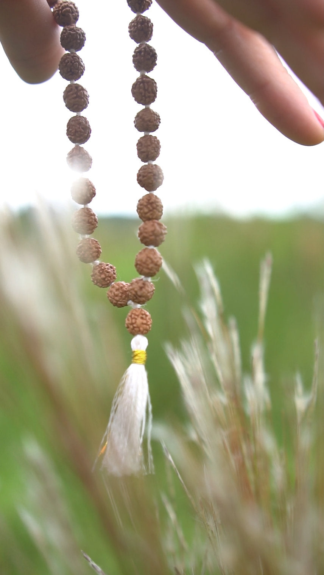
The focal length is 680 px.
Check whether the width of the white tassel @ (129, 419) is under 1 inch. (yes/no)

Yes.

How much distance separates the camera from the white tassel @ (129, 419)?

Estimated at 0.22 meters.

